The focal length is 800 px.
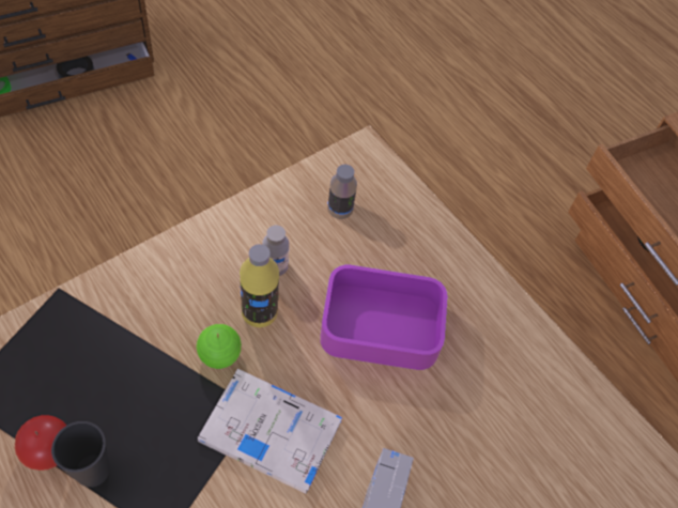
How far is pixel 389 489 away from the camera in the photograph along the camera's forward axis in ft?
3.224

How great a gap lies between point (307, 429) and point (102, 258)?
117.1 centimetres

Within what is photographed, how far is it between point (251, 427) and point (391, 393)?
0.222 meters

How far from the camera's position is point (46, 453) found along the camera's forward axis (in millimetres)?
1098

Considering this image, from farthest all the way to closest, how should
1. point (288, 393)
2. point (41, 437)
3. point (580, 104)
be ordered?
point (580, 104) → point (288, 393) → point (41, 437)

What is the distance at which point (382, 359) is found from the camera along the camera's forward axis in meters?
1.257

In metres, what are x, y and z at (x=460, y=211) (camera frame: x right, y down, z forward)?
(0.356, -0.125, 2.347)

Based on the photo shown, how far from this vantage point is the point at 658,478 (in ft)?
3.965

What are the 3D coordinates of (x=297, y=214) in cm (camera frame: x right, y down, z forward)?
(-7.2, -6.9, 141.0)

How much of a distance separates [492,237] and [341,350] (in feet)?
3.810

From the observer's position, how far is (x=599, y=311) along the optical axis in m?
2.204

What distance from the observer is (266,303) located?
1.225 m

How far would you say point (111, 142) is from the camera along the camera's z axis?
2378 millimetres

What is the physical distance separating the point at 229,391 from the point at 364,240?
360 millimetres

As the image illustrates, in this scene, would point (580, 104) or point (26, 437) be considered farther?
point (580, 104)

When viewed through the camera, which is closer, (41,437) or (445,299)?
(41,437)

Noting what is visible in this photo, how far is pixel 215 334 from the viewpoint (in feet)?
3.963
